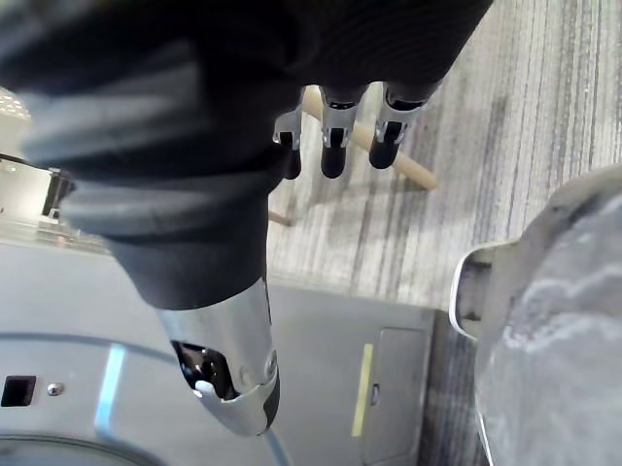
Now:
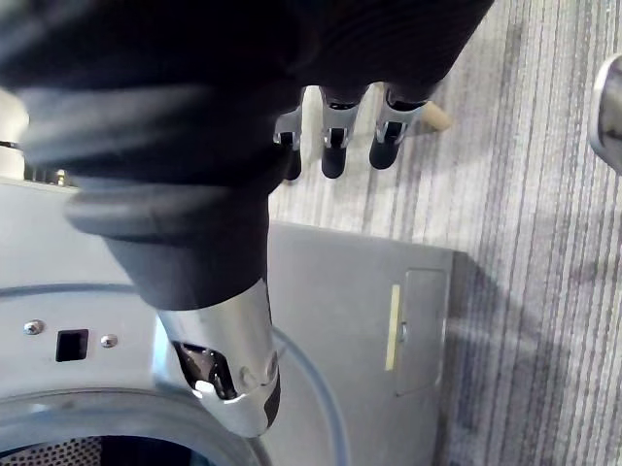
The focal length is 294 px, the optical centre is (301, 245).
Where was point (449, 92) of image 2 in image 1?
[437, 155]
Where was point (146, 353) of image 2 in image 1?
[89, 406]
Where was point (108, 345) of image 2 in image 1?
[54, 393]
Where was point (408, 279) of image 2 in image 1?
[383, 338]
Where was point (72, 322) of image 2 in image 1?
[21, 369]
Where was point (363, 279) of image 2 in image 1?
[332, 336]
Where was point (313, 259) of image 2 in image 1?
[277, 316]
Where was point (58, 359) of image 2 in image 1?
[3, 404]
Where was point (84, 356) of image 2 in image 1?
[28, 403]
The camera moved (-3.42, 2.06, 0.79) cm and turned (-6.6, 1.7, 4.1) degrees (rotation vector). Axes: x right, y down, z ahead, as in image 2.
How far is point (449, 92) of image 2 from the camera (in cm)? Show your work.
In image 1: (437, 155)
Lens distortion: small
With the camera's turn undone = (437, 155) rotated by (6.6, -1.7, -4.1) degrees = (424, 108)
Parallax in x = 424 - 449 = -25 px
Pixels from centre = 424 - 301 = 123 px
Depth = (focal length * move right - pixels from centre * move ahead) / parallax = (294 * (-3.42) - 123 * 0.79) / (-25) = (-1005.48 - 97.17) / (-25) = -1102.65 / (-25) = 44.1 cm
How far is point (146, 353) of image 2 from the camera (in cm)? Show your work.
In image 1: (89, 406)
Lens distortion: small
With the camera's turn undone = (89, 406) rotated by (6.6, -1.7, -4.1) degrees = (99, 381)
Parallax in x = 99 - 146 = -47 px
Pixels from centre = 99 - 301 = -202 px
Depth = (focal length * move right - pixels from centre * move ahead) / parallax = (294 * (-3.42) - (-202) * 0.79) / (-47) = (-1005.48 - (-159.58)) / (-47) = -845.9 / (-47) = 18.0 cm
